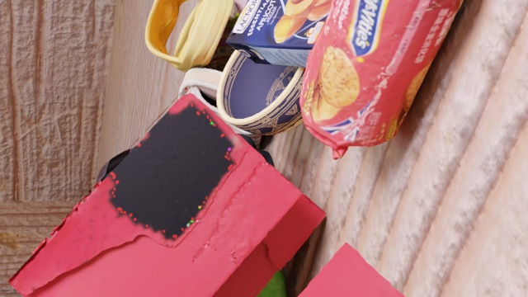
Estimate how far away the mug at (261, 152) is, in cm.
81.9
